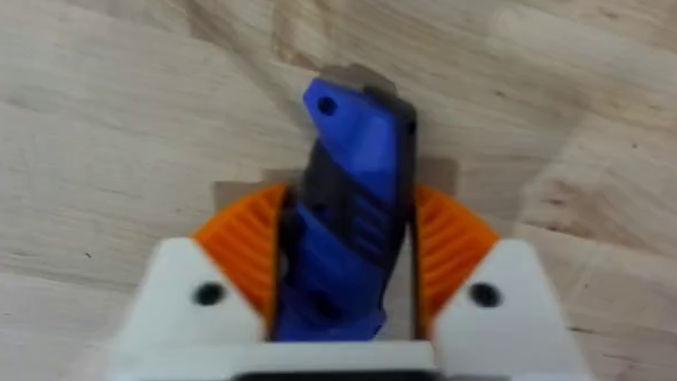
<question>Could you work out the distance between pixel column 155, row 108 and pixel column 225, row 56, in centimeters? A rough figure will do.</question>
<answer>4</answer>
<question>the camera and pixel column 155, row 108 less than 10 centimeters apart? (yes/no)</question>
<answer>No</answer>
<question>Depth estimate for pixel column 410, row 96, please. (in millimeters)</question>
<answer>189</answer>
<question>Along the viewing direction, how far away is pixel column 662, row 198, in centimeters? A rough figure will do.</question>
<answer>22</answer>
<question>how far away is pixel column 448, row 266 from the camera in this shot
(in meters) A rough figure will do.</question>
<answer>0.15</answer>
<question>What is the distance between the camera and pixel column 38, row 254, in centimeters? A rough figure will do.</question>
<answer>21</answer>
